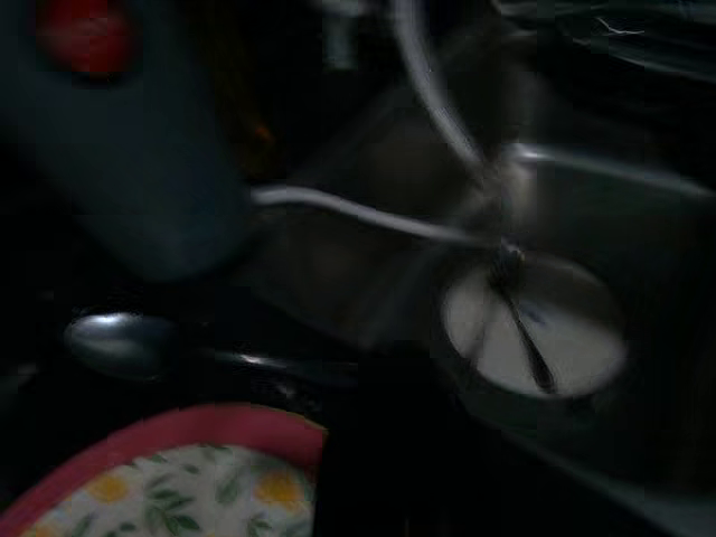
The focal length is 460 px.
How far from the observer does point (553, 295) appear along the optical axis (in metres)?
0.463

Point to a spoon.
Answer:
(124,341)

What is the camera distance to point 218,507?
0.608 feet

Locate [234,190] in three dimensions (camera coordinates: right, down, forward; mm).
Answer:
(-87, -54, 313)

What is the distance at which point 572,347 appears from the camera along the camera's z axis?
1.382 feet

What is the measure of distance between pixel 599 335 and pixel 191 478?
0.374 metres

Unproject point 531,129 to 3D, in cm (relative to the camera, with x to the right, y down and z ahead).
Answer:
(21.6, -17.6, 56.8)

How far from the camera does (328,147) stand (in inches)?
14.66

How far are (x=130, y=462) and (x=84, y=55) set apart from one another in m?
0.187

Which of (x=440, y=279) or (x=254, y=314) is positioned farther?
(x=440, y=279)

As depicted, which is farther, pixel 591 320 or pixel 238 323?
pixel 591 320

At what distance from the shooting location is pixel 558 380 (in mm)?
401

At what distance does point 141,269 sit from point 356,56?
0.292 metres

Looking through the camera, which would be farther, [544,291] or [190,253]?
[544,291]

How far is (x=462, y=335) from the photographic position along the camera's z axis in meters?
0.447

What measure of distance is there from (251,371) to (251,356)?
1.1 centimetres

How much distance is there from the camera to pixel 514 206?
53.8 centimetres

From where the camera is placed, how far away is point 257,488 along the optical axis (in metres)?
0.187
